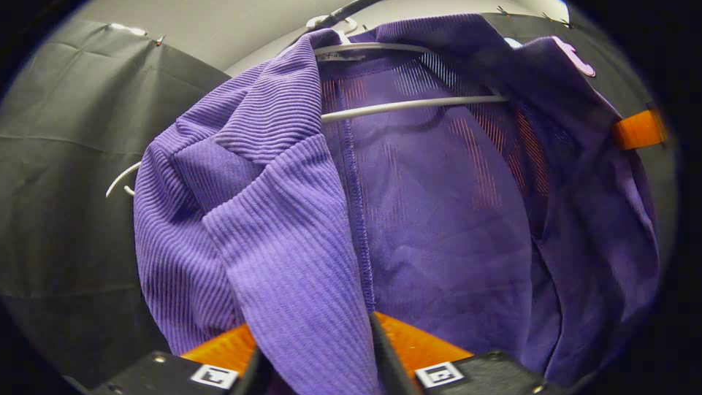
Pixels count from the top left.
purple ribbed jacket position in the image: (291, 231)
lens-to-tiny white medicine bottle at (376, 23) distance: not visible
